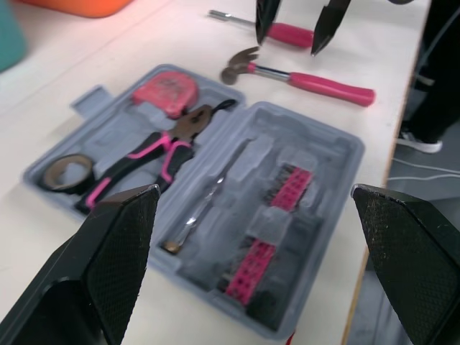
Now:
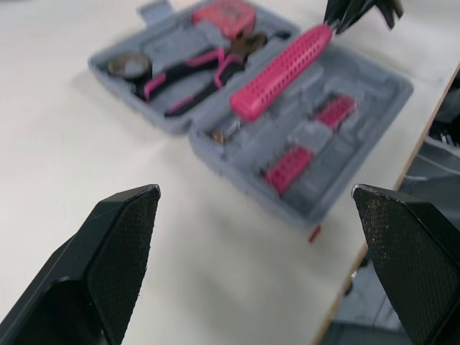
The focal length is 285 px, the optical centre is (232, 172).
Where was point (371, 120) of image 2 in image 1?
[329, 190]
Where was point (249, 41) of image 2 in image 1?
[193, 120]
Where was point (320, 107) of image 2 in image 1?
[276, 186]
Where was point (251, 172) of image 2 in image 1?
[214, 281]
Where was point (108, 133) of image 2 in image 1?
hidden
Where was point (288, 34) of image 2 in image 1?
[234, 104]
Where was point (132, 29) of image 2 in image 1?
[71, 120]
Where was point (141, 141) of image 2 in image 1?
hidden
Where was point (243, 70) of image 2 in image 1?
[192, 156]
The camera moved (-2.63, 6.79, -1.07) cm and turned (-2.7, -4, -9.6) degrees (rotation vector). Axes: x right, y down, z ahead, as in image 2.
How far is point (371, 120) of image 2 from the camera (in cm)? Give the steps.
Match in image 1: (329, 190)
Lens distortion: small
With the camera's turn undone = (329, 190) rotated by (2.7, 4, 9.6) degrees = (348, 195)
Disparity in y = 195 - 120 = 75 px
Pixels from centre = 195 - 172 = 23 px
Depth = (focal length * move down - pixels from centre * move ahead) / disparity = (285 * 6.79 - 23 * (-1.07)) / 75 = (1935.15 - (-24.61)) / 75 = 1959.76 / 75 = 26.1 cm
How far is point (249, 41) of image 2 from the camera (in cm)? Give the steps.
Match in image 1: (193, 120)
Lens distortion: small
With the camera's turn undone = (193, 120) rotated by (2.7, 4, 9.6) degrees = (223, 102)
Disparity in y = 102 - 41 = 61 px
Pixels from centre = 102 - 172 = -70 px
Depth = (focal length * move down - pixels from centre * move ahead) / disparity = (285 * 6.79 - (-70) * (-1.07)) / 61 = (1935.15 - 74.9) / 61 = 1860.25 / 61 = 30.5 cm
